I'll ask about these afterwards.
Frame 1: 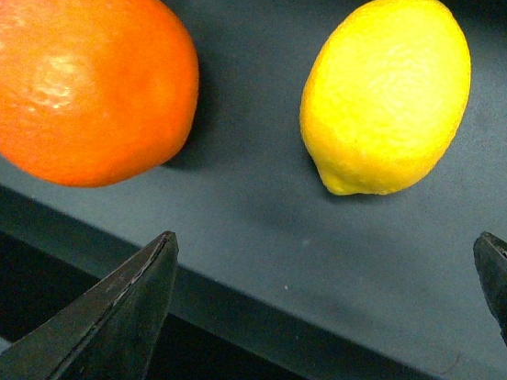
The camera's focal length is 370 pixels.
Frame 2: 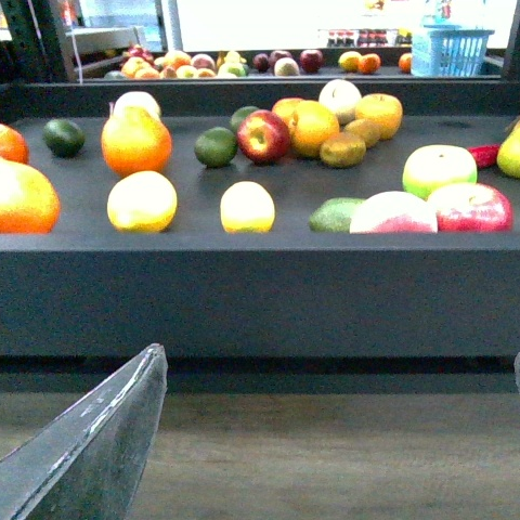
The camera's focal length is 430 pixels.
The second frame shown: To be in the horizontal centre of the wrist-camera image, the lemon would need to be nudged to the right.
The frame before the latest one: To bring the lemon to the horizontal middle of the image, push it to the left.
